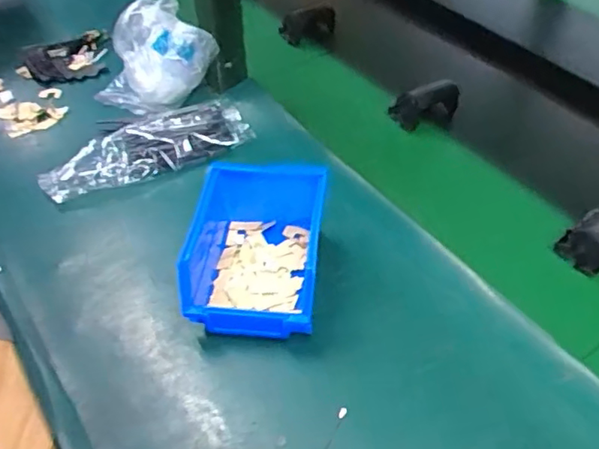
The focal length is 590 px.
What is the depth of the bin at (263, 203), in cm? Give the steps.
Opposite edges: (251, 164), (251, 335)
Real span: about 15.0 cm
Span in pixels = 335 - 164 = 171 px
Distance from the camera = focal length * real span / span in pixels = 590 * 15.0 / 171 = 51.8 cm
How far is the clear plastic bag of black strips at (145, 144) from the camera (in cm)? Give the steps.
Opposite edges: (37, 182), (250, 124)
Real span: about 24.5 cm
Span in pixels = sqrt((250 - 37)^2 + (182 - 124)^2) = 221 px
Distance from the camera = focal length * real span / span in pixels = 590 * 24.5 / 221 = 65.4 cm
